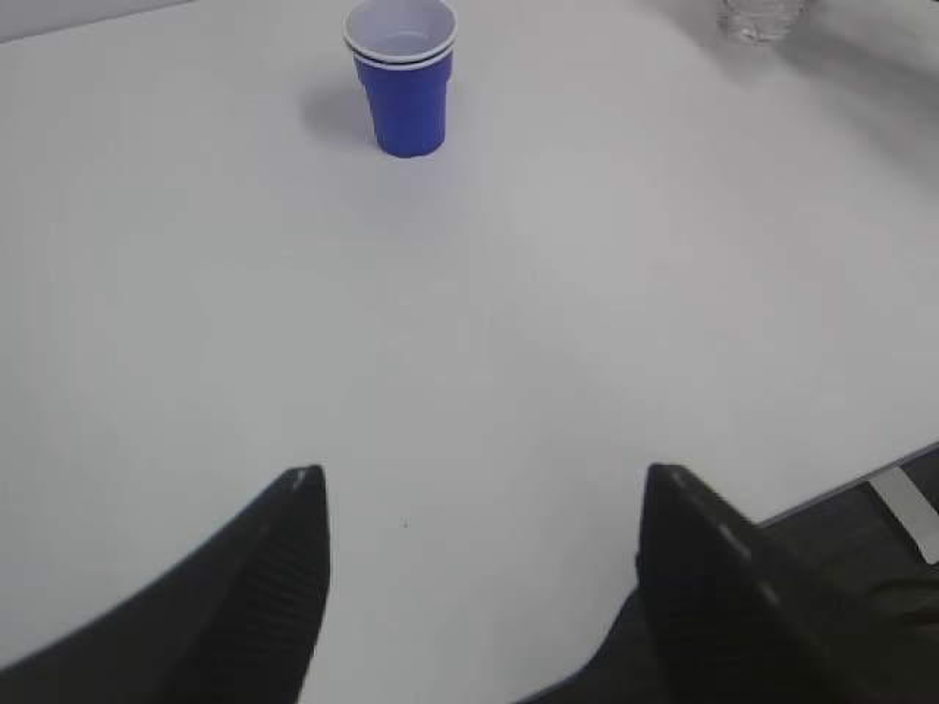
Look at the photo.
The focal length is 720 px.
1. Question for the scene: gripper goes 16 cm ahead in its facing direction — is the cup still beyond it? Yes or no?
Yes.
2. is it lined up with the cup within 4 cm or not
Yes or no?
No.
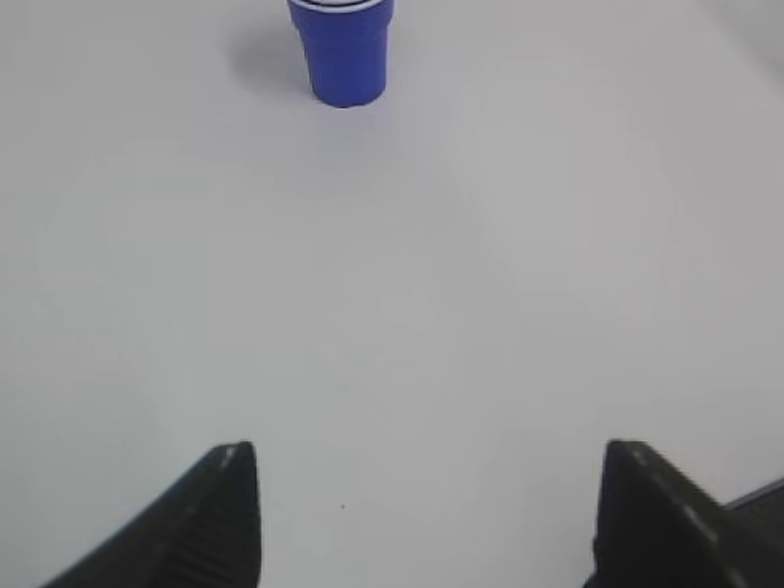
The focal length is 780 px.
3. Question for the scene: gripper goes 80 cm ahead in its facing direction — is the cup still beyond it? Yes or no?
No.
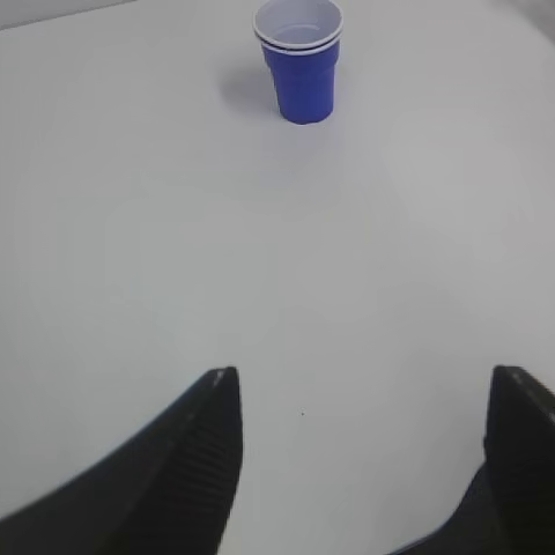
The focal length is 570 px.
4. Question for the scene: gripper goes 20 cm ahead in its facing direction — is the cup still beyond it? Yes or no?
Yes.
